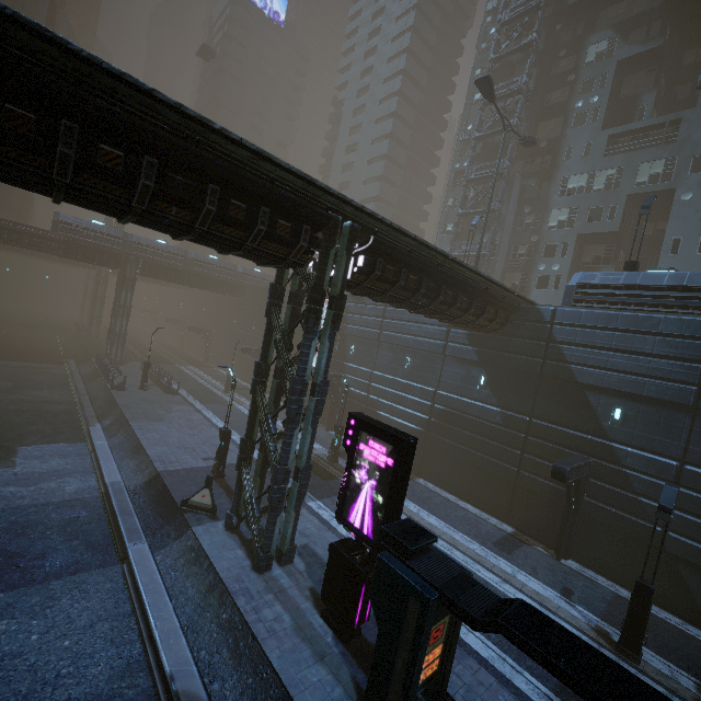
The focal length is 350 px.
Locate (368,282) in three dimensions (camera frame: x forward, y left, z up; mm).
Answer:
(12406, -640, 2423)

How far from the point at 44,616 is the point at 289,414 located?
872 cm

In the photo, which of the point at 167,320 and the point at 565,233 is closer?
the point at 565,233

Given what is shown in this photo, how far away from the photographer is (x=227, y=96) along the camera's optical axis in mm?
63562

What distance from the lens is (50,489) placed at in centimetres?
1576

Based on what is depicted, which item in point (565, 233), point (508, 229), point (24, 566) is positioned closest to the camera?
point (24, 566)

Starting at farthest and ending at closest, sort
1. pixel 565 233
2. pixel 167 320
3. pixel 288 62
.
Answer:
1. pixel 288 62
2. pixel 167 320
3. pixel 565 233

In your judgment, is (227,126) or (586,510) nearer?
(586,510)

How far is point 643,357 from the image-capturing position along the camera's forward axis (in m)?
15.5

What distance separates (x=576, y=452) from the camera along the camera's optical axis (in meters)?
17.0

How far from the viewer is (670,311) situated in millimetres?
15430

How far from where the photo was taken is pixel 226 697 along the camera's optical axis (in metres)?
8.58

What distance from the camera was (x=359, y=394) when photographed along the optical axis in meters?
28.2

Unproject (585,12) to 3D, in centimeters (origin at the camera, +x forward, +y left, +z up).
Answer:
(3256, -2183, 3139)

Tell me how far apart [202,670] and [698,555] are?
707 inches

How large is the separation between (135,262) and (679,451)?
45353mm

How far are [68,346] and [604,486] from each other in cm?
5592

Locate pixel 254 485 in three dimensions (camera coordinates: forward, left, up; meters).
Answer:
(14.05, 3.84, -5.42)

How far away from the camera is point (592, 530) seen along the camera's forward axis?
53.5 ft

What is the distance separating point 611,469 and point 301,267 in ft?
53.5

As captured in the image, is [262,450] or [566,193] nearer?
[262,450]

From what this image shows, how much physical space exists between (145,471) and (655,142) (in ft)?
139

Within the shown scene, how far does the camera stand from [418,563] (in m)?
8.16
